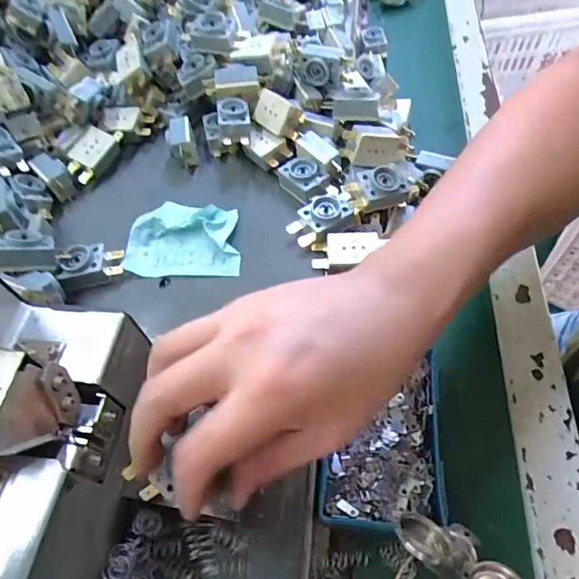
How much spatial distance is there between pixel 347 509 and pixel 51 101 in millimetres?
425

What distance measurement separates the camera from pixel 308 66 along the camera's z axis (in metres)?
0.394

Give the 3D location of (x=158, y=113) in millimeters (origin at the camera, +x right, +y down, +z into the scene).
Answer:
(-124, -166, 424)

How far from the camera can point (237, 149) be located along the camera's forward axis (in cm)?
40.3

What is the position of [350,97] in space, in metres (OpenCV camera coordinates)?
(0.051, -0.158, 0.368)

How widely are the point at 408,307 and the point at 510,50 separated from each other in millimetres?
902

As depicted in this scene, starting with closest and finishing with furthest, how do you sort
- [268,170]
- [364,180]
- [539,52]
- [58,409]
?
[58,409]
[364,180]
[268,170]
[539,52]

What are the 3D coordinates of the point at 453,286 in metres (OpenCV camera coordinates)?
(0.076, -0.001, 0.208)

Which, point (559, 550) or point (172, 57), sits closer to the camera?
point (559, 550)

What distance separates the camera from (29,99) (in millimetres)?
399

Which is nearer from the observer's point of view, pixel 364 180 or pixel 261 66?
pixel 364 180

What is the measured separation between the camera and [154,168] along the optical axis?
1.349 ft

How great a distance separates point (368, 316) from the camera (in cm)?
19.3

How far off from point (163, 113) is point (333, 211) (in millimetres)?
205

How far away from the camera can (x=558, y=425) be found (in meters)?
0.291

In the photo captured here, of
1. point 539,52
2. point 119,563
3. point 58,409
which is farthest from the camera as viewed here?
point 539,52

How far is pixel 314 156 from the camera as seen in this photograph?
368 millimetres

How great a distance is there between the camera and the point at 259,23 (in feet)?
1.509

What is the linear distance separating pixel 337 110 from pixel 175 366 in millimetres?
278

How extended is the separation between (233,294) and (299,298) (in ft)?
0.464

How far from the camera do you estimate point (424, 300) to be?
0.204 metres

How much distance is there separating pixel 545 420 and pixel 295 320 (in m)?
0.208

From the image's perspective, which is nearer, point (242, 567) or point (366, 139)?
point (242, 567)
